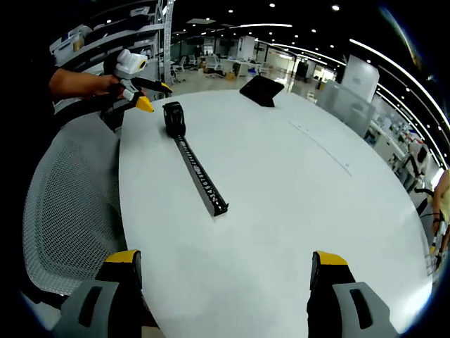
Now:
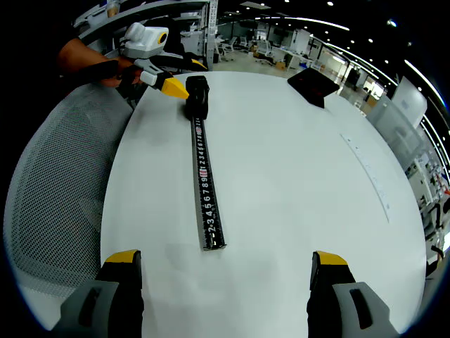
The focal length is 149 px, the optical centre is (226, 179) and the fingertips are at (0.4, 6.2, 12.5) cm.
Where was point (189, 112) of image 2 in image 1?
[171, 132]
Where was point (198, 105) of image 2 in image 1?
[177, 125]
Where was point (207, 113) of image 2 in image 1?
[185, 130]
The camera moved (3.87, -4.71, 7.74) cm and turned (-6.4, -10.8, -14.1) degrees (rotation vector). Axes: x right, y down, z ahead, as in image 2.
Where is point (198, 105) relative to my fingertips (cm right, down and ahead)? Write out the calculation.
Same point in image 1: (177, 125)
Lens distortion: small
Corrected for the turn = (177, 125) rotated by (6.4, 10.8, 14.1) degrees = (221, 100)
Shift in x = 221 - 198 = 23 px
Pixels from centre = 221 - 226 = -5 px
Depth = (focal length * move right - pixels from centre * move ahead) / shift = (149 * 3.87 - (-5) * 7.74) / 23 = (576.63 - (-38.7)) / 23 = 615.33 / 23 = 26.8 cm
Right of the camera: about -5.5 cm
Down from the camera: about -14.9 cm
Offset = (right, down, depth) - fingertips = (-5.5, -14.9, 26.8) - (0.4, 6.2, 12.5) = (-5.9, -21.1, 14.3) cm
Between the fingers? no
